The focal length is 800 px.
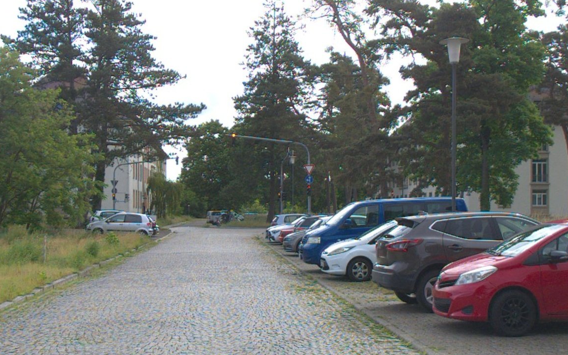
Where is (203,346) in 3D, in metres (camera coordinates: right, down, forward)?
(-0.95, 1.91, 9.38)

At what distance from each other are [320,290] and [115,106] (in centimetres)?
4939

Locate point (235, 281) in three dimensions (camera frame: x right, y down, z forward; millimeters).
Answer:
(-1146, 2344, 18770)

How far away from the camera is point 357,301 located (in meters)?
14.7

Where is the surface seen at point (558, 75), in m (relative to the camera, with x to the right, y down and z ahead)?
(26.38, -9.33, 79.93)

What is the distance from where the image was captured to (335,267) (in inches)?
776

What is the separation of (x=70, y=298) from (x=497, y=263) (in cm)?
810

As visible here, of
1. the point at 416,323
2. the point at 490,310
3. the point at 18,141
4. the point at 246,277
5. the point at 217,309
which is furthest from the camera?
the point at 18,141

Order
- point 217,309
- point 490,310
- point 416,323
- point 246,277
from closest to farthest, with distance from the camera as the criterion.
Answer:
point 490,310, point 416,323, point 217,309, point 246,277

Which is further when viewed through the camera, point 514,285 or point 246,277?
point 246,277

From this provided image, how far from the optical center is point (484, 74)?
2242 inches

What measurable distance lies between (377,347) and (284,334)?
1211mm

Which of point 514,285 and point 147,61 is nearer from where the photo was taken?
point 514,285

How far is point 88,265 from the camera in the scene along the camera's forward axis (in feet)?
73.0

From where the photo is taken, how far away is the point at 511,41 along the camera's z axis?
61.7 meters

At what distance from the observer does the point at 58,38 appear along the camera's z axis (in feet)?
204

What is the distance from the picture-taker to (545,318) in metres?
10.7

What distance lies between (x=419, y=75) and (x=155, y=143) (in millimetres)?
25742

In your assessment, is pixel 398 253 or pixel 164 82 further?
pixel 164 82

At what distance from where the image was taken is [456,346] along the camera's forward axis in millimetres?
9887

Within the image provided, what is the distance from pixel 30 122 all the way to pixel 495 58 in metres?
31.7

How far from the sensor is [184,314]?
1216 centimetres

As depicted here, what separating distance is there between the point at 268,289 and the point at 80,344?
7323 millimetres
